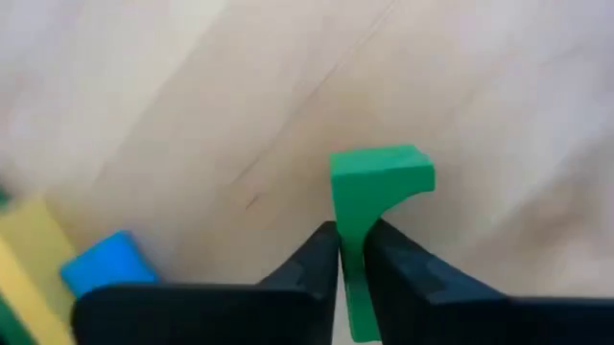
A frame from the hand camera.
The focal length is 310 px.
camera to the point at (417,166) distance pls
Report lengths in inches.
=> 3.4 in.
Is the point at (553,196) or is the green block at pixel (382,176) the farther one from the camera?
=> The point at (553,196).
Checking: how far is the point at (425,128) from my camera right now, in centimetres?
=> 12.5 cm.
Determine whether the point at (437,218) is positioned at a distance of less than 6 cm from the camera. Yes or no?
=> No.
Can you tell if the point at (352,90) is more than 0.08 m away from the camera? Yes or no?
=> Yes.
